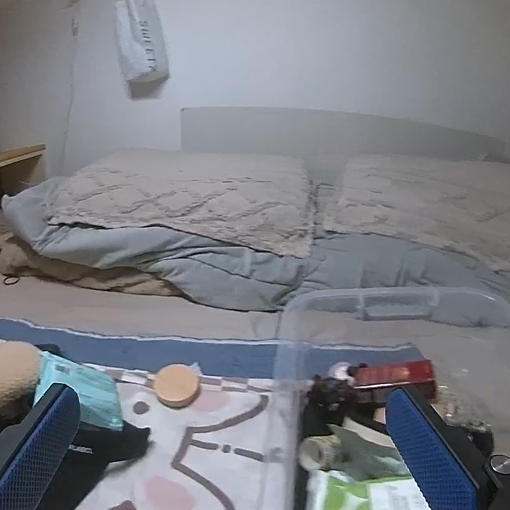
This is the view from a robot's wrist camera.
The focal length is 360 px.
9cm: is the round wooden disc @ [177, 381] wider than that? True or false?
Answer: False
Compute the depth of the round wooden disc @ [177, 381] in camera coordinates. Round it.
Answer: Approx. 51cm
